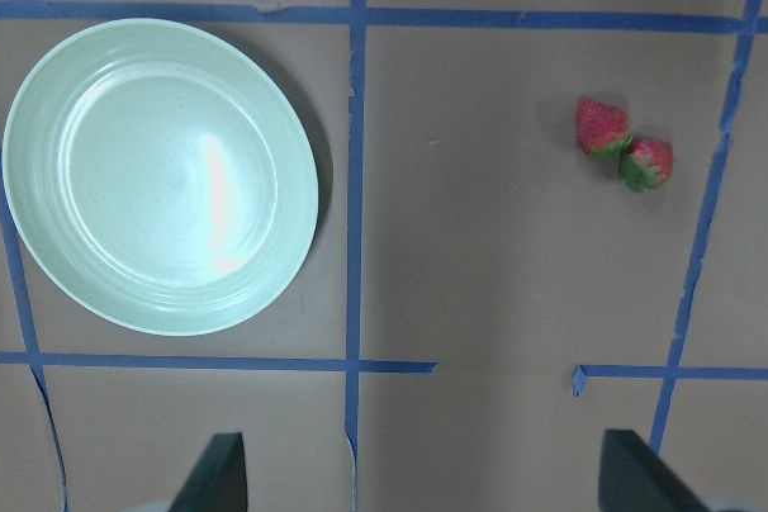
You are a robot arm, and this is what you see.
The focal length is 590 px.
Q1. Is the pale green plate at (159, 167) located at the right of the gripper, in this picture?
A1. no

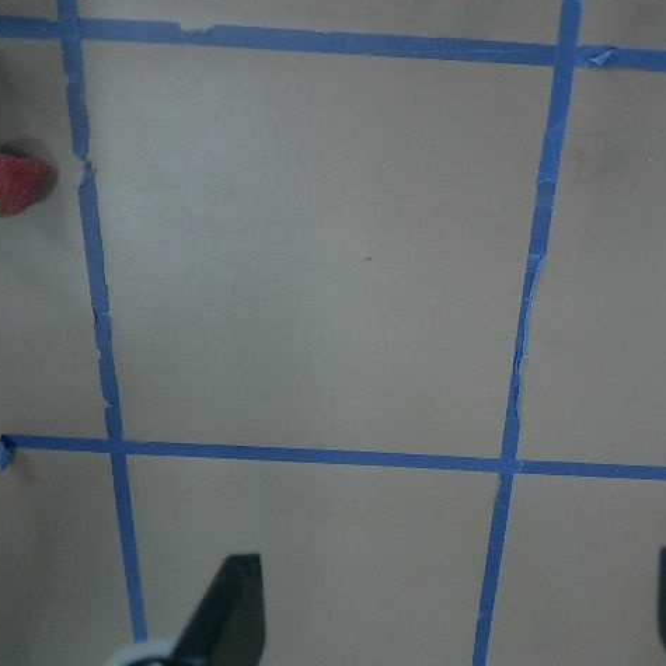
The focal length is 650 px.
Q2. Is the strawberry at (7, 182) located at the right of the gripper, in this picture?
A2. no

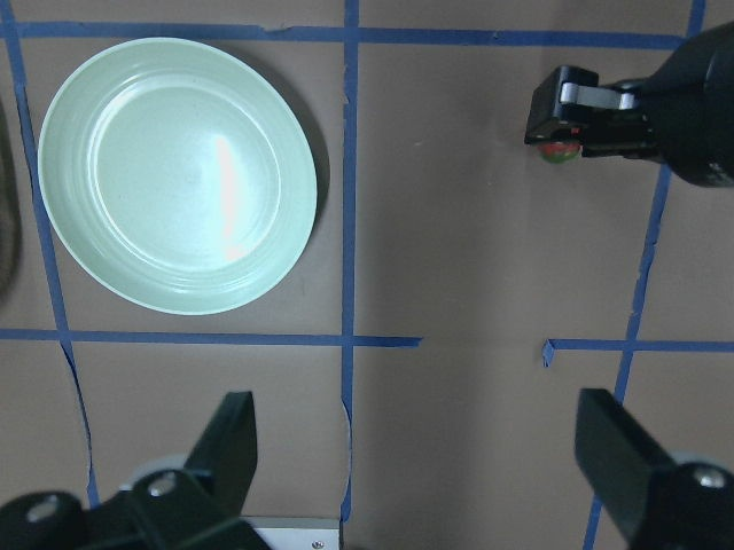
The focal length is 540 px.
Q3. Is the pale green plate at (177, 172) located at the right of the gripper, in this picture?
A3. no

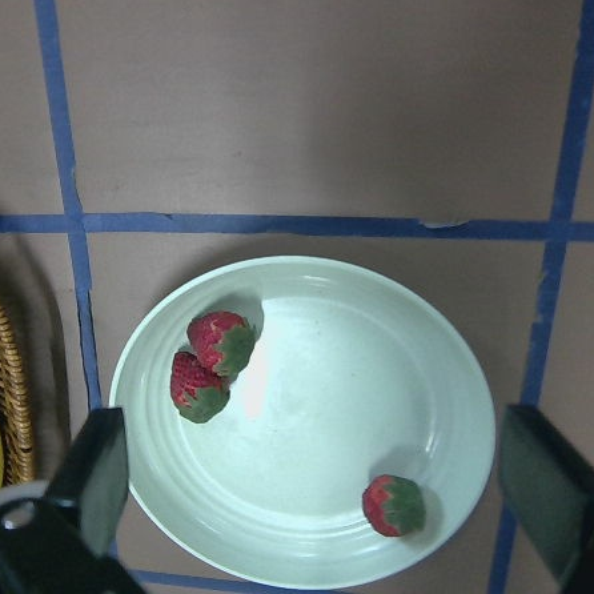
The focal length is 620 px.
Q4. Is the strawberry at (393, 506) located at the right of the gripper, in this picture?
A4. yes

